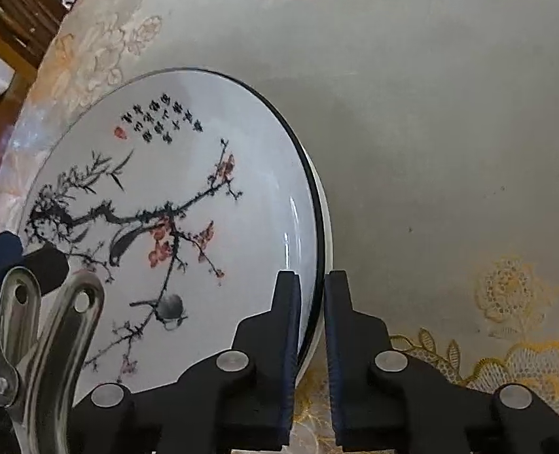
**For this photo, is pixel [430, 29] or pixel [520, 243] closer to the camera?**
Pixel [520, 243]

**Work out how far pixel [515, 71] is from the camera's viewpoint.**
6.0 inches

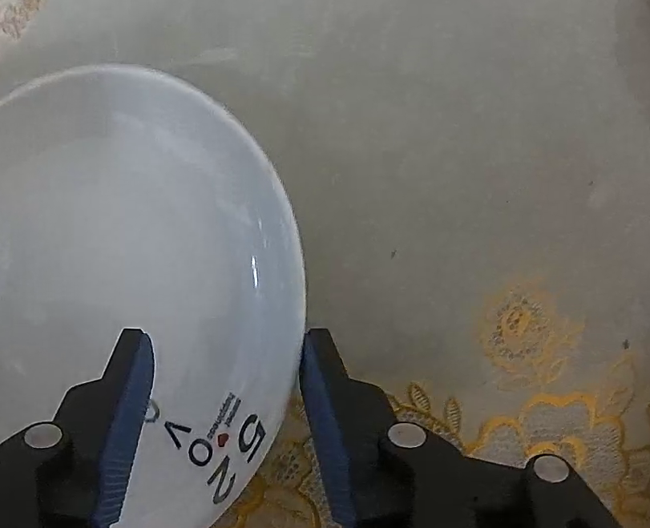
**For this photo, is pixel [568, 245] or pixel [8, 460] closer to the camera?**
Pixel [8, 460]

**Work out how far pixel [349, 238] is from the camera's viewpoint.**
6.2 inches

